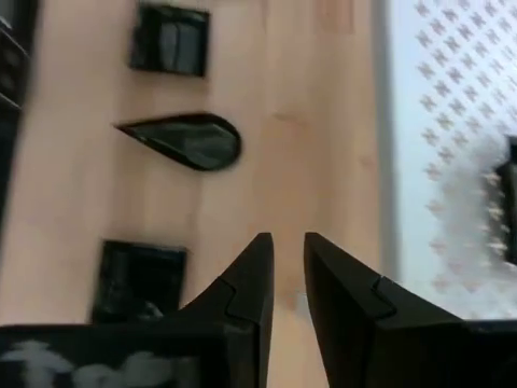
Taken left-right from the claw, the teardrop plate near (184,140) is located 2.9 inches to the left.
Taken left-right from the claw, the square plate near (140,281) is located 3.9 inches to the left.
To aim directly at the square plate near (140,281), the end effector must shift, in its own camera frame, down.
In the pointing direction, the distance still to close between the jaws and the teardrop plate near (184,140) is 6.9 inches.
